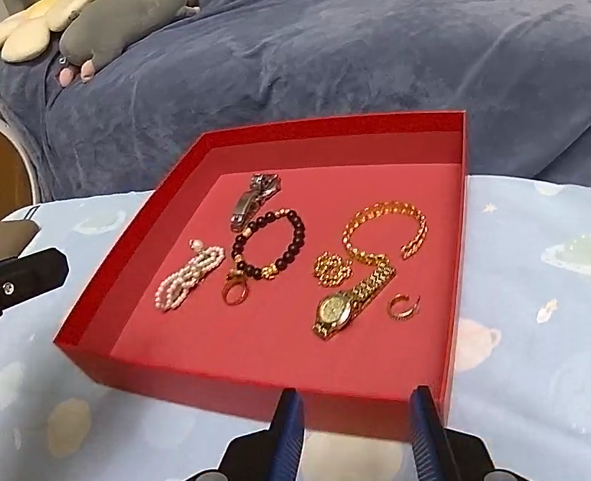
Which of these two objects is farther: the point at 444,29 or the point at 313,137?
the point at 444,29

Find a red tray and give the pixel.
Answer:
[454, 276]

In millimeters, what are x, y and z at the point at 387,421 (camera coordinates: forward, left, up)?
(181, -39, -80)

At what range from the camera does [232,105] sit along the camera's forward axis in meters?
0.838

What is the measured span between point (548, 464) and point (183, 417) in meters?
0.202

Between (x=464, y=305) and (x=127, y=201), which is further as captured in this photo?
(x=127, y=201)

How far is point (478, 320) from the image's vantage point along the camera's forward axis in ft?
0.760

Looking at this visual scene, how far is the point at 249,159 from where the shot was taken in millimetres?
412

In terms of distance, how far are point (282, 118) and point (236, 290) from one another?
0.568 meters

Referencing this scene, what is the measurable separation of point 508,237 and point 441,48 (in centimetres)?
49.8

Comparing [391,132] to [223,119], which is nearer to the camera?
[391,132]

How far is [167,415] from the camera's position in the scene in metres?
0.247

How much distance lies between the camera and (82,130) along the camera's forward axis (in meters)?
1.007

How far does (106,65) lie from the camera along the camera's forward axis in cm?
101.3

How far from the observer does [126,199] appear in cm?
46.6

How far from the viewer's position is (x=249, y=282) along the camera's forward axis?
31.2 cm

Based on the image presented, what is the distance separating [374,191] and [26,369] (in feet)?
1.078

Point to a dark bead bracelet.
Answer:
[271,245]

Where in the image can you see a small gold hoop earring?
(404, 307)

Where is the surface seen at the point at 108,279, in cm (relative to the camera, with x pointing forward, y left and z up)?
(30.3, 13.7, -2.6)
